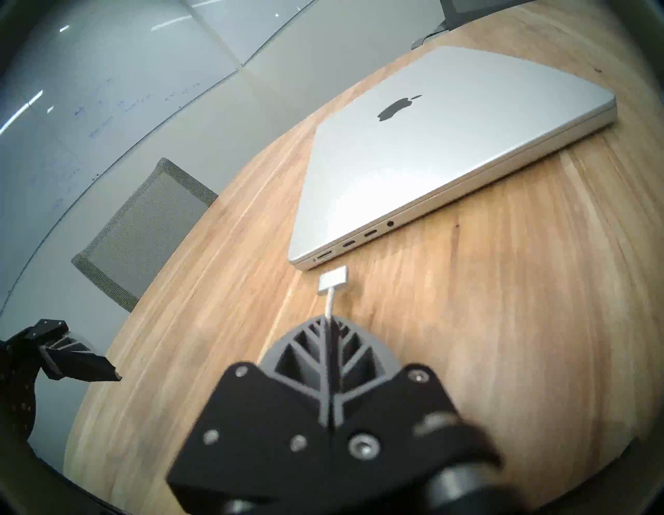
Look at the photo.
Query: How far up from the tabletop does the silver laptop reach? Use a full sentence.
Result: In this pose, the height of the silver laptop is 2.0 centimetres.
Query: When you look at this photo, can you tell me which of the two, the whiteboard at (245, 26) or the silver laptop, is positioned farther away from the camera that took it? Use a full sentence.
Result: Of the whiteboard at (245, 26) and the silver laptop, the camera is farther from the whiteboard.
